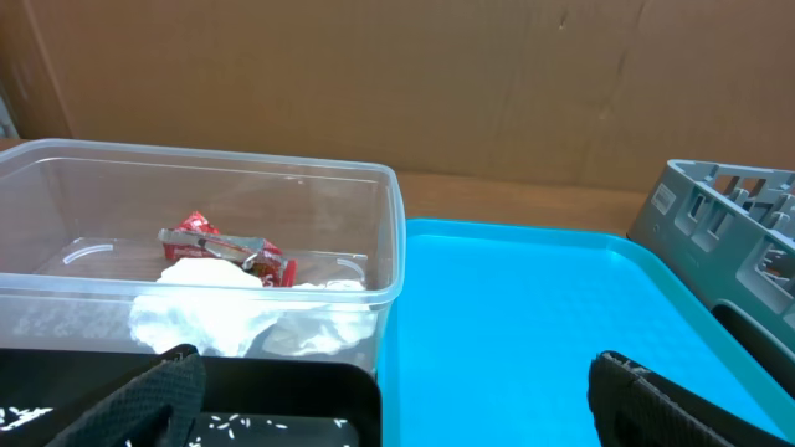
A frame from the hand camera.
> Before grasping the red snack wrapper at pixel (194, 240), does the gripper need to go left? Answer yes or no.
Yes.
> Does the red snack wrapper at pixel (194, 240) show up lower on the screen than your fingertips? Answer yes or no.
No.
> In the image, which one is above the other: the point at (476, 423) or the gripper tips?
The gripper tips.
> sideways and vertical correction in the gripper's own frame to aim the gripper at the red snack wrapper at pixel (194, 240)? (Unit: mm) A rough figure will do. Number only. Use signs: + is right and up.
(-175, -91)
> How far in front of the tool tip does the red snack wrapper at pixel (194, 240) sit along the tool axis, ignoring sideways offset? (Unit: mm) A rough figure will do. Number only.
231
